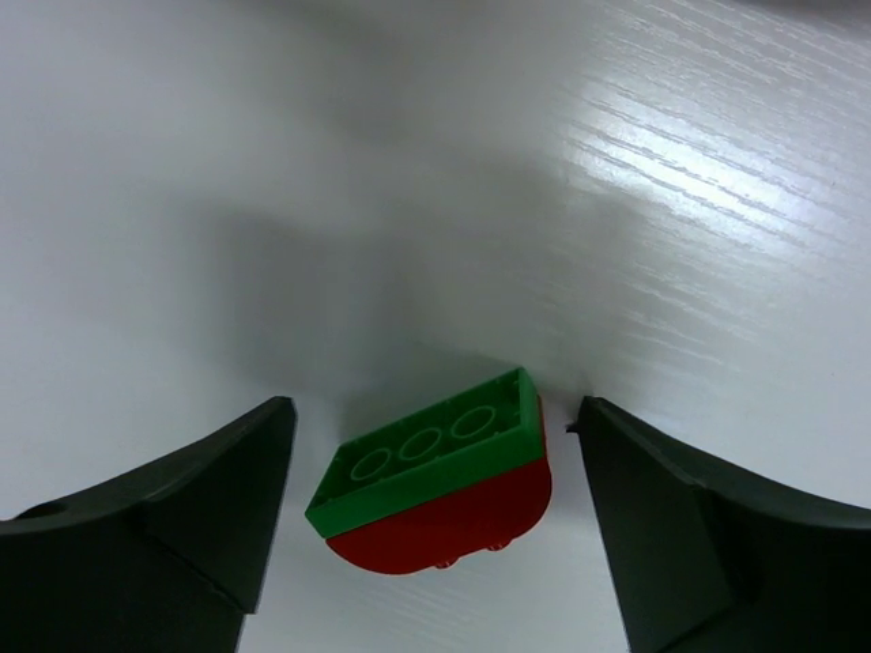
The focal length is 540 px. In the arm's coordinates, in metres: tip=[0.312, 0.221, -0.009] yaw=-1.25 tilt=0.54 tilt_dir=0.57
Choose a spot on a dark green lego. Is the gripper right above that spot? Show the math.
Dark green lego: at (429, 456)
Going straight down, the gripper lands at: (435, 410)
Gap right in the image ≈ 0.002 m
Gap up in the image ≈ -0.002 m
Image right, in the arm's axes = (cos(yaw), sin(yaw)) = (cos(-1.25), sin(-1.25)) = (0.315, -0.949)
Image up, in the arm's axes = (-sin(yaw), cos(yaw)) = (0.949, 0.315)
Move = gap right × image right + gap up × image up = 0.002 × (0.315, -0.949) + (-0.002) × (0.949, 0.315) = (-0.001, -0.003) m
Goal = tip + move = (0.312, 0.221) + (-0.001, -0.003) = (0.311, 0.218) m
Distance to move = √((-0.001)² + (-0.003)²) = 0.003 m
Lined up (within 0.02 m)? 0.003 < 0.02, so yes
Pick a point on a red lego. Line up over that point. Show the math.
Red lego: at (449, 524)
Going straight down, the gripper lands at: (435, 410)
Gap right in the image ≈ 0.008 m
Gap up in the image ≈ -0.017 m
Image right, in the arm's axes = (cos(yaw), sin(yaw)) = (cos(-1.25), sin(-1.25)) = (0.315, -0.949)
Image up, in the arm's axes = (-sin(yaw), cos(yaw)) = (0.949, 0.315)
Move = gap right × image right + gap up × image up = 0.008 × (0.315, -0.949) + (-0.017) × (0.949, 0.315) = (-0.014, -0.013) m
Goal = tip + move = (0.312, 0.221) + (-0.014, -0.013) = (0.298, 0.208) m
Distance to move = √((-0.014)² + (-0.013)²) = 0.019 m
Lined up before moving (within 0.02 m)? 0.019 < 0.02, so yes
